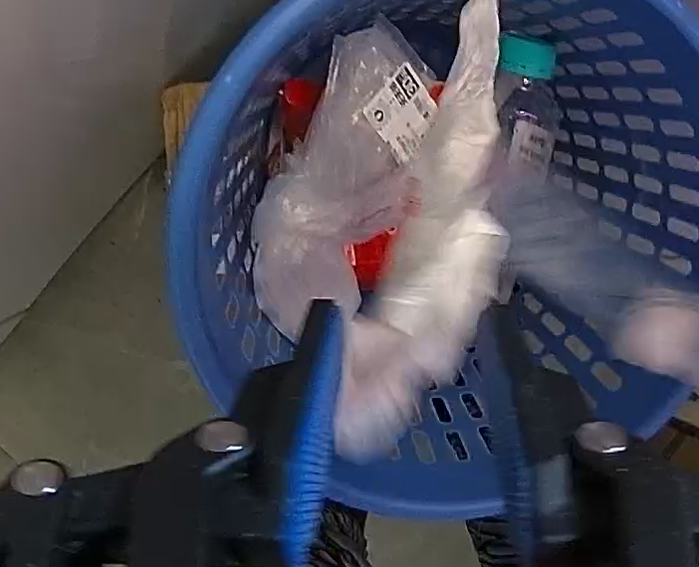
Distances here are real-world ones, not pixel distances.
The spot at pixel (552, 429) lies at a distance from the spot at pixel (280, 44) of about 15 centimetres.
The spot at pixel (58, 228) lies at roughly 49 centimetres from the camera.
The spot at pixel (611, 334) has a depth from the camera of 30 centimetres.
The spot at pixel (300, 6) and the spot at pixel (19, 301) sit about 51 centimetres from each other.
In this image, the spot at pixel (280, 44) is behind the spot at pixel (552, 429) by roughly 10 centimetres.
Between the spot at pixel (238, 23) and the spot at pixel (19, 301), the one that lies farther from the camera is the spot at pixel (19, 301).
